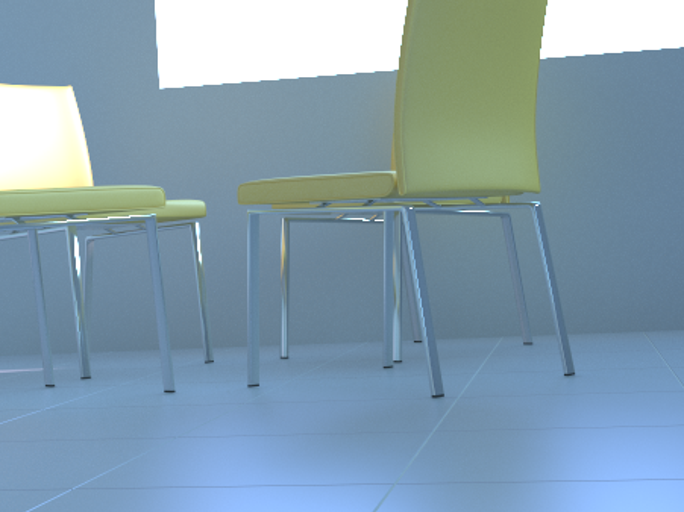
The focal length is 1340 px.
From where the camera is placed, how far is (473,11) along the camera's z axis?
225cm

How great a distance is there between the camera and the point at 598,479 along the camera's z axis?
1370mm

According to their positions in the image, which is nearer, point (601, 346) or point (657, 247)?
point (601, 346)

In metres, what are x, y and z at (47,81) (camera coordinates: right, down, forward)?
(-0.82, -0.49, 3.70)

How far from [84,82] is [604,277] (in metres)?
1.50

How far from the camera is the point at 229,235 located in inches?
142

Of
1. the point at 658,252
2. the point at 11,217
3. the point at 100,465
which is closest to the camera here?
the point at 100,465

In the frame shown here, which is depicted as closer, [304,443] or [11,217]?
[304,443]

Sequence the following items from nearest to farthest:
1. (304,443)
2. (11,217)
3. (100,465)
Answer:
1. (100,465)
2. (304,443)
3. (11,217)

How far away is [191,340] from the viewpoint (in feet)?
11.9

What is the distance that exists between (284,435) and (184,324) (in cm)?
187

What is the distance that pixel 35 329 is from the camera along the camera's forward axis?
12.2 ft

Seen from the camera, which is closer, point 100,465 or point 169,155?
point 100,465

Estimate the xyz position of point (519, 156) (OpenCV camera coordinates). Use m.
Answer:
(0.31, -0.18, 2.39)

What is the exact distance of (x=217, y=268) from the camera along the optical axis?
3623mm

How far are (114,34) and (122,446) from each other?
210 cm

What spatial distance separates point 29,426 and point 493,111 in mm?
943

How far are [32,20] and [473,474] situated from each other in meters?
2.64

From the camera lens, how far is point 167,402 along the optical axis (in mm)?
2303

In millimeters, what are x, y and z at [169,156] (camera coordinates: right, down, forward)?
(-471, -270, 3642)

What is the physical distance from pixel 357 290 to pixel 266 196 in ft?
3.83

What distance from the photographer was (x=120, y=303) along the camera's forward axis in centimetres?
367

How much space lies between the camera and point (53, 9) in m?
3.69
